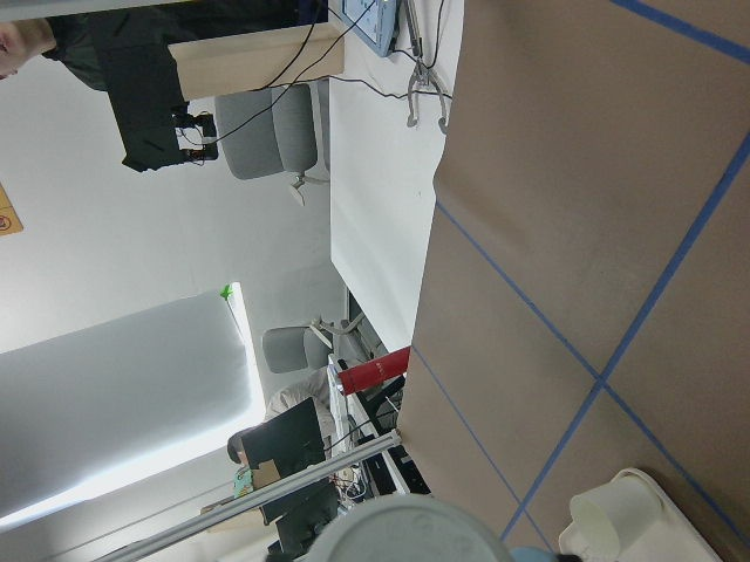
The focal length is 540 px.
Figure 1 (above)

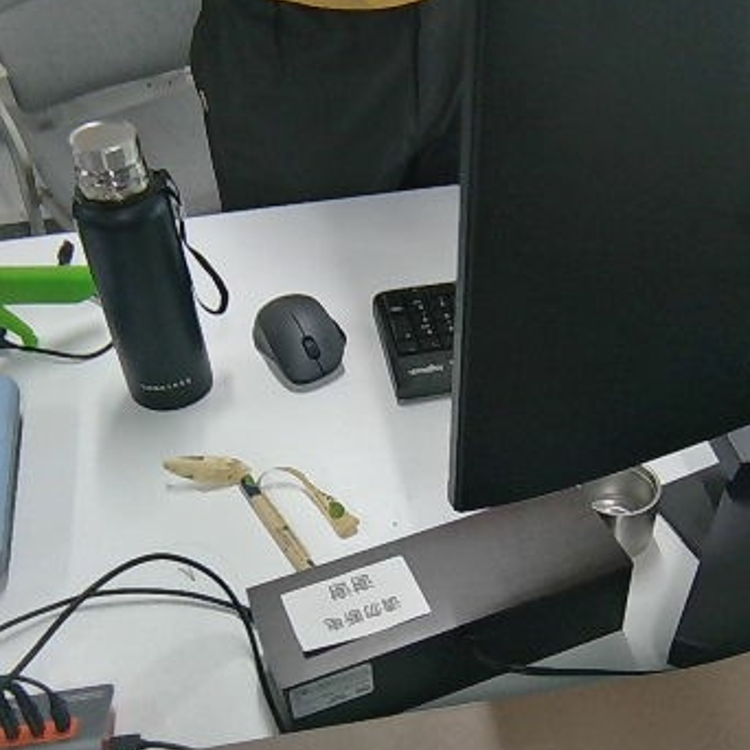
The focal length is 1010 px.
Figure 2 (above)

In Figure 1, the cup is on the right.
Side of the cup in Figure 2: right.
